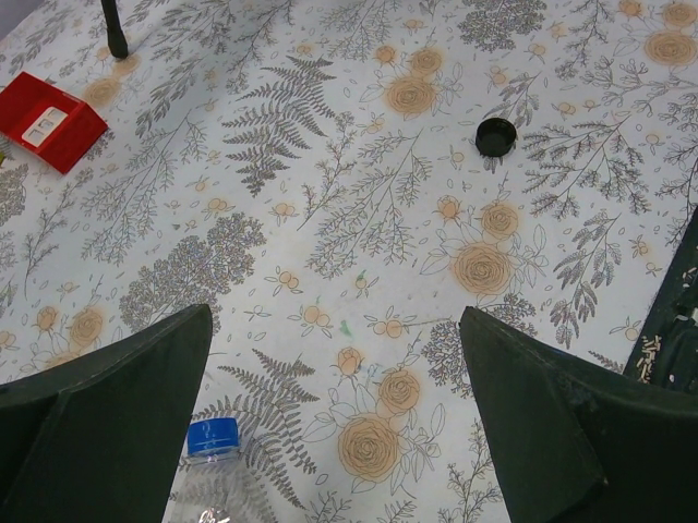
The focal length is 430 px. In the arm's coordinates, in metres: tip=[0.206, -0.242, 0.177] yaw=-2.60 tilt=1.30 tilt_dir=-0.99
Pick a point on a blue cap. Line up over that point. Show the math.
Blue cap: at (209, 435)
Where the gripper would land: (368, 385)
Error right in the image ≈ -0.091 m
Error up in the image ≈ -0.034 m
Image right, in the arm's axes = (cos(yaw), sin(yaw)) = (cos(-2.60), sin(-2.60)) = (-0.857, -0.516)
Image up, in the arm's axes = (-sin(yaw), cos(yaw)) = (0.516, -0.857)
Move = error right × image right + error up × image up = -0.091 × (-0.857, -0.516) + (-0.034) × (0.516, -0.857) = (0.060, 0.076) m
Target = tip + move = (0.206, -0.242) + (0.060, 0.076) = (0.266, -0.166) m
Length of the move = √(0.060² + 0.076²) = 0.097 m
Already lined up (within 0.02 m)? 0.097 ≥ 0.02, so no
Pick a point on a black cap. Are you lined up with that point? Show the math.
Black cap: at (495, 136)
Where the gripper would land: (368, 385)
Error right in the image ≈ 0.106 m
Error up in the image ≈ 0.188 m
Image right, in the arm's axes = (cos(yaw), sin(yaw)) = (cos(-2.60), sin(-2.60)) = (-0.857, -0.516)
Image up, in the arm's axes = (-sin(yaw), cos(yaw)) = (0.516, -0.857)
Move = error right × image right + error up × image up = 0.106 × (-0.857, -0.516) + 0.188 × (0.516, -0.857) = (0.006, -0.216) m
Target = tip + move = (0.206, -0.242) + (0.006, -0.216) = (0.212, -0.458) m
Length of the move = √(0.006² + (-0.216)²) = 0.216 m
Lined up (within 0.02 m)? 0.216 ≥ 0.02, so no
